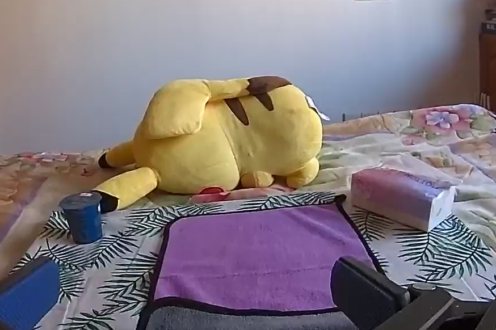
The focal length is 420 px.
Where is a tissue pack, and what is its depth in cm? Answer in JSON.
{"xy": [402, 195], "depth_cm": 56.1}
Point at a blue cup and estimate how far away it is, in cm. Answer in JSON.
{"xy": [81, 218], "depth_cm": 60.8}
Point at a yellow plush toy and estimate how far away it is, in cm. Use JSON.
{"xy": [223, 139], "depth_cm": 79.8}
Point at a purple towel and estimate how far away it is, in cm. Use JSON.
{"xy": [260, 258], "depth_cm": 53.3}
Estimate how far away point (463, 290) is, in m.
0.401
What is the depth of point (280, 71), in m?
1.746
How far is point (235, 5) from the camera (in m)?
1.670
